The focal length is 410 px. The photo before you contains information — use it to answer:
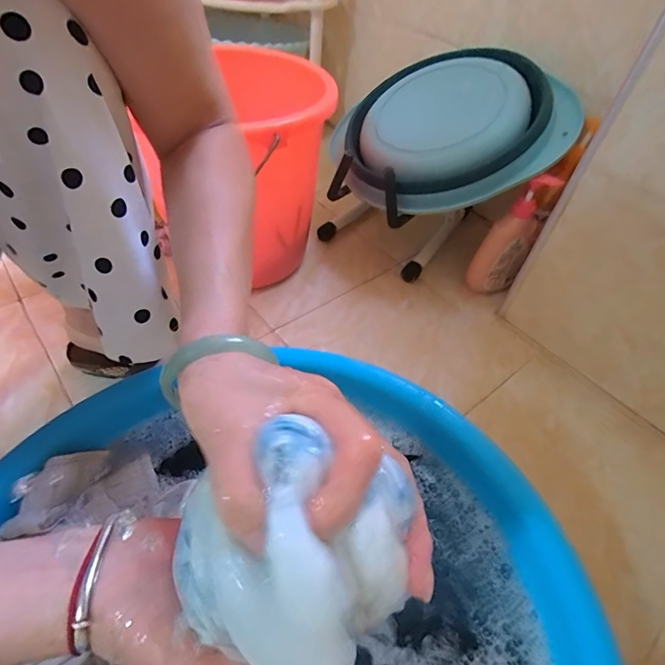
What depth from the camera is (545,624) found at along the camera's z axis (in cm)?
32.6

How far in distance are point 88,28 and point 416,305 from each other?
0.613m

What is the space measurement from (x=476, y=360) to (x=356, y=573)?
55.2 centimetres

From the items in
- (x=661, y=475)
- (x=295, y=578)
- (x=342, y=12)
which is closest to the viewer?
(x=295, y=578)

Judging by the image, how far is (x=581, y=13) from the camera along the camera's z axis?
651mm

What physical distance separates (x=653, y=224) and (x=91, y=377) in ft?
2.537

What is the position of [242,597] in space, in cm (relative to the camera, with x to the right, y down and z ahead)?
(-3.5, 10.5, 16.4)

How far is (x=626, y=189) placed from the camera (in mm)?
505

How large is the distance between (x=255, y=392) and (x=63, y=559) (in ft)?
0.410

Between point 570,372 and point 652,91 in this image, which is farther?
point 570,372

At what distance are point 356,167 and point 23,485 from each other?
0.624 metres

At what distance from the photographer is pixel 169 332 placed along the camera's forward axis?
33.3cm

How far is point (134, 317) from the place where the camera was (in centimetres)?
30.9

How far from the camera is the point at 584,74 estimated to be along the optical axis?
2.179 ft

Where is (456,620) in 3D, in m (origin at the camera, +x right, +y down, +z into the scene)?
(0.098, 0.229, 0.329)

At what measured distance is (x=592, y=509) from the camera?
52.9cm

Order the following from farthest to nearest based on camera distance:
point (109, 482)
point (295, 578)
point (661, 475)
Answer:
point (661, 475)
point (109, 482)
point (295, 578)

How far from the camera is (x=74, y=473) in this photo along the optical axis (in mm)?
360

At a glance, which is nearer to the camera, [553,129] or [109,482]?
[109,482]

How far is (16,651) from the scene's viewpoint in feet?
0.600

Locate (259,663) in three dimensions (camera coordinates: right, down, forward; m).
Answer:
(-0.029, 0.131, 0.164)

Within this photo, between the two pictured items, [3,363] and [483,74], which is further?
[483,74]

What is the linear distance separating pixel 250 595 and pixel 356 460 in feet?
0.216
